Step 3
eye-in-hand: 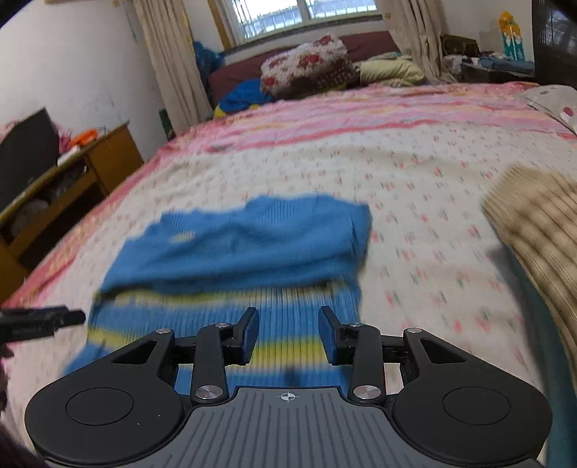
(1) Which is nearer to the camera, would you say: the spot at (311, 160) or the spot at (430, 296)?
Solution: spot at (430, 296)
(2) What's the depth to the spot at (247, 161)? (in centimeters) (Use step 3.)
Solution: 58.5
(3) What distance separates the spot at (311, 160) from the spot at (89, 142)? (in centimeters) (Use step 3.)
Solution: 150.9
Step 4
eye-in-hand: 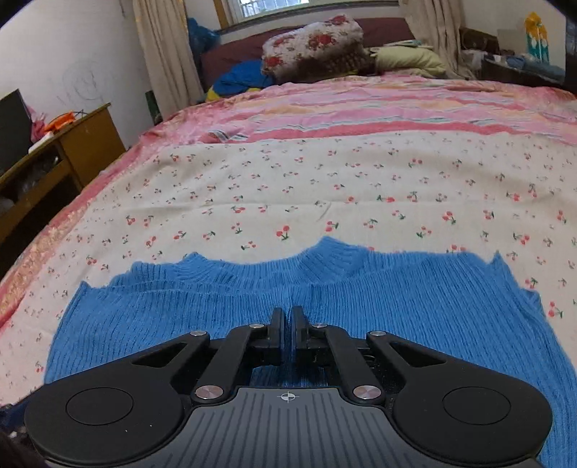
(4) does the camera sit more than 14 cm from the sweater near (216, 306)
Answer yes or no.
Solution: yes
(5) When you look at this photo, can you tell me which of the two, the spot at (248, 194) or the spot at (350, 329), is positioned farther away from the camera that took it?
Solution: spot at (248, 194)
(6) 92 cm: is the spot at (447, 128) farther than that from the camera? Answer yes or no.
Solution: no
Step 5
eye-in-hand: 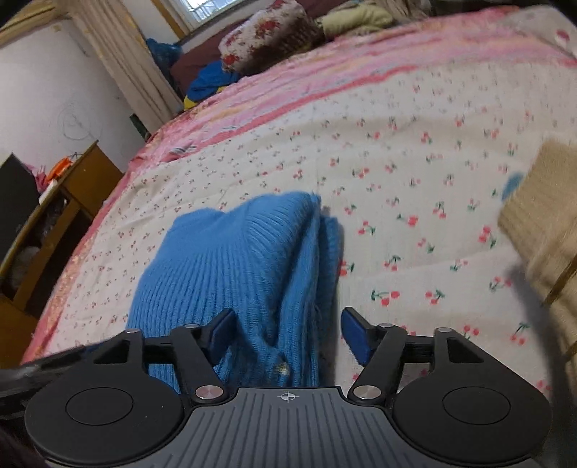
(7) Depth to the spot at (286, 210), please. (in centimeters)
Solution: 18.2
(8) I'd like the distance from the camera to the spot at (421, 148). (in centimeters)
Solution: 25.5
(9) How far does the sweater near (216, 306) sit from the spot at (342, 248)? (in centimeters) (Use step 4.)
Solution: 10.5
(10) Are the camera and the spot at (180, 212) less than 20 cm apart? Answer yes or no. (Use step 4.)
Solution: no
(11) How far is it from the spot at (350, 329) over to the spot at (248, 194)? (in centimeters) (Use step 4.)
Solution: 21.8
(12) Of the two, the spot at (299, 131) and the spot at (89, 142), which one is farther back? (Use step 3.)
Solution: spot at (89, 142)
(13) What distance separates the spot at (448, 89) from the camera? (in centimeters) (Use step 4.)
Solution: 56.5
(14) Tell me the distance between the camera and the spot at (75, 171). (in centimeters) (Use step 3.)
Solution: 105.7
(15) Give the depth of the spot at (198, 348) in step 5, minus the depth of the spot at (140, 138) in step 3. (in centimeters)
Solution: -191.8
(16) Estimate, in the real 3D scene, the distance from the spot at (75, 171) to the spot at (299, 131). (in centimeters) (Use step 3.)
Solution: 123.4
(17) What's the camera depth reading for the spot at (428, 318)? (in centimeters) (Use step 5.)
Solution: 14.9
